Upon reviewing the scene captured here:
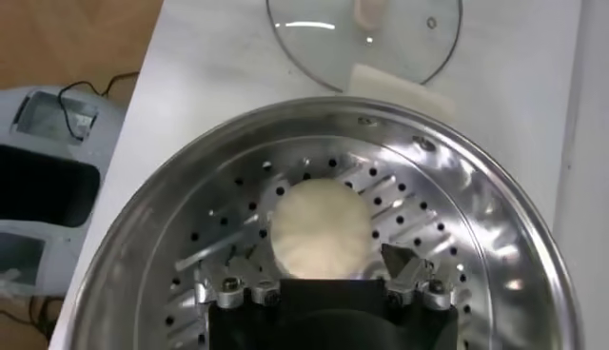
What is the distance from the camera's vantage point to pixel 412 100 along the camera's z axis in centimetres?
45.4

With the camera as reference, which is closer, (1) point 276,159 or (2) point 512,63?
(1) point 276,159

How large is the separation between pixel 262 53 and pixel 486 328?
1.301ft

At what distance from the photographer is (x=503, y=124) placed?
480mm

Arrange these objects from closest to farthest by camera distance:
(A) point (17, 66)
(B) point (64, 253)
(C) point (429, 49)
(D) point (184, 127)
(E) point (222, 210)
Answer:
(E) point (222, 210) → (D) point (184, 127) → (C) point (429, 49) → (B) point (64, 253) → (A) point (17, 66)

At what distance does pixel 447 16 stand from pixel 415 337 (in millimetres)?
501

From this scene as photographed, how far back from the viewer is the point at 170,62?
404 millimetres

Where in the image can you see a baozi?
(319, 228)

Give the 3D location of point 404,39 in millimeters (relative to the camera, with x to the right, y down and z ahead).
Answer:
(145, -209, 461)

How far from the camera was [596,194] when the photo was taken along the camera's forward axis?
1.373 feet

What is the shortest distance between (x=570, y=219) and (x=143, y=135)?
1.958 feet

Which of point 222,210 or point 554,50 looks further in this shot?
point 554,50

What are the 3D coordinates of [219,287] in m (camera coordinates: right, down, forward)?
(-0.041, 0.050, 0.148)

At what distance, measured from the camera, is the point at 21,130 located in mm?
882

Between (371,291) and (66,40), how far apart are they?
4.440 ft

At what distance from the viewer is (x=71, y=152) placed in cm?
85.6

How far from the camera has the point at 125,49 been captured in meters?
1.08

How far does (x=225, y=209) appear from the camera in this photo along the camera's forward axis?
26.1 centimetres
